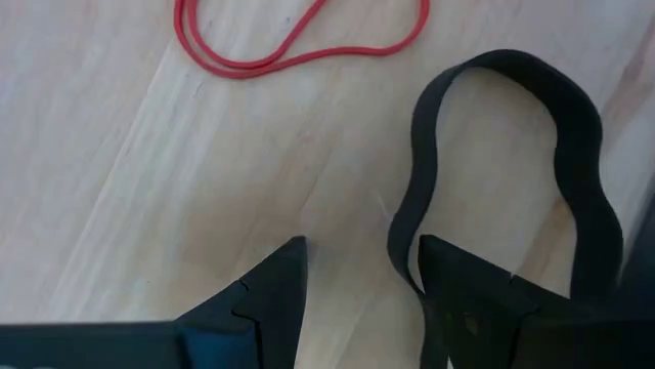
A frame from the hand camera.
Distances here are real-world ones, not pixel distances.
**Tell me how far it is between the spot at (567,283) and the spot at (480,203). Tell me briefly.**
~47 mm

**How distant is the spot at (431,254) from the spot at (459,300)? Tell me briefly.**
Just about 17 mm.

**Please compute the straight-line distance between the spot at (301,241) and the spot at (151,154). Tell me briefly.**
About 51 mm apart.

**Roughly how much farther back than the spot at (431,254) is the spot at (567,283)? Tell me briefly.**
Approximately 27 mm.

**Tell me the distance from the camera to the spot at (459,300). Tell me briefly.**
Depth: 79 mm.

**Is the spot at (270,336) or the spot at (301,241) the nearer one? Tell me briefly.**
the spot at (270,336)

